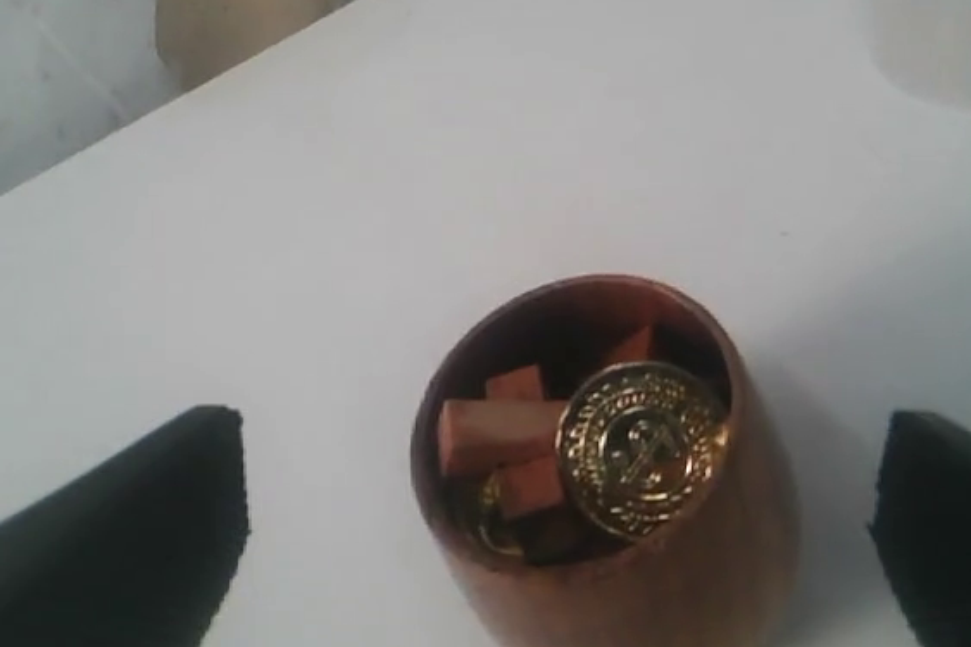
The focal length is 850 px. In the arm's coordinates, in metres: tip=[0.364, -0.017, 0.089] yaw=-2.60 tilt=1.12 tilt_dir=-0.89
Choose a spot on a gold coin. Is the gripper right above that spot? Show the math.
Gold coin: pixel (642, 447)
Spot straight below the gripper: (607, 535)
Gap right in the image ≈ 0.006 m
Gap up in the image ≈ 0.017 m
Image right, in the arm's axes = (cos(yaw), sin(yaw)) = (cos(-2.60), sin(-2.60)) = (-0.857, -0.516)
Image up, in the arm's axes = (-sin(yaw), cos(yaw)) = (0.516, -0.857)
Move = gap right × image right + gap up × image up = 0.006 × (-0.857, -0.516) + 0.017 × (0.516, -0.857) = (0.004, -0.018) m
New position = tip + move = (0.364, -0.017) + (0.004, -0.018) = (0.368, -0.035) m
Distance to move = √(0.004² + (-0.018)²) = 0.018 m
Lined up (within 0.02 m)? 0.018 < 0.02, so yes
